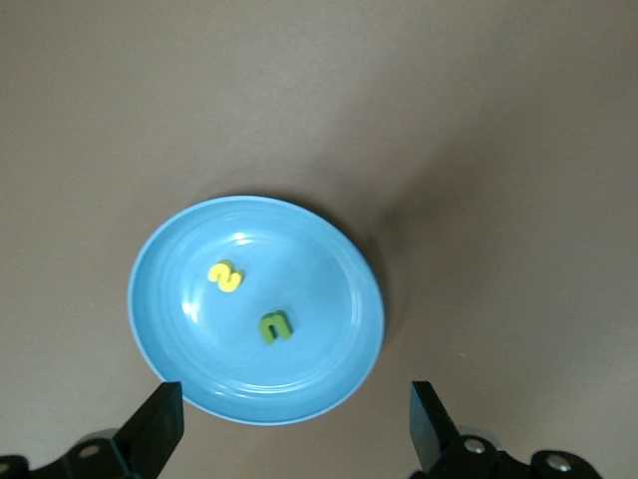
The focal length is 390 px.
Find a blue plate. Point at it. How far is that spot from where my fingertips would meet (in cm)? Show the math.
Where the fingertips would meet: pixel (297, 390), depth ≈ 16.4 cm
Blue plate: pixel (255, 304), depth ≈ 31.4 cm
Ahead = object depth − fingertip depth = 31.4 − 16.4 = 15.0 cm
Right of the fingertips ≈ -4.4 cm
Down from the fingertips ≈ -1.3 cm
Distance = √(ahead² + right² + down²) = √(15.0² + (-4.4)² + (-1.3)²) = 15.7 cm
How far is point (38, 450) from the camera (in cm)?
38.1
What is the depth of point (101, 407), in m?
0.361
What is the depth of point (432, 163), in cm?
27.9
